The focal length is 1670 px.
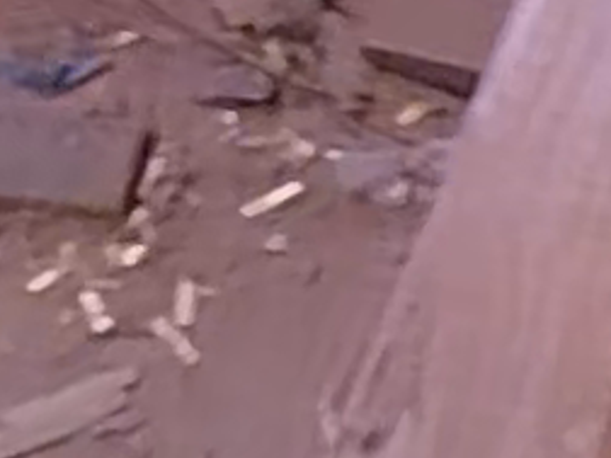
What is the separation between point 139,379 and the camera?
165.4cm

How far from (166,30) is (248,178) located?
0.781 feet

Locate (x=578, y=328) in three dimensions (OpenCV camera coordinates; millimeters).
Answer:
(113, 41, 689)

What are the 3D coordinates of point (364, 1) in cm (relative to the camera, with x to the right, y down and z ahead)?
(6.6, -25.2, 183.1)

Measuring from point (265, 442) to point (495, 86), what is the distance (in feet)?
3.011

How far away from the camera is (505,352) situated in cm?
68.1

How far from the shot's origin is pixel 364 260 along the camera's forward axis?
169.2cm

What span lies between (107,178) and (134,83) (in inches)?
5.23

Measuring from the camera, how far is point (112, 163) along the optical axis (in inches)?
70.62

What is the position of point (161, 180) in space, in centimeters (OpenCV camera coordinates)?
(-15.2, -5.1, 176.5)

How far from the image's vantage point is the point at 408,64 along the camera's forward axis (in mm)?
1757

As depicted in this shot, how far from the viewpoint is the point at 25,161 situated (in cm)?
180.9

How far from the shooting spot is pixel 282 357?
1.655 m

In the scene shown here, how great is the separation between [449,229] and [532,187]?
4.3 centimetres

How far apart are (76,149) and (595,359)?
1.200 metres

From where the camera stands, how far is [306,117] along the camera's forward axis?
5.842 feet

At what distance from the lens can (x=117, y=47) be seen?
1877mm
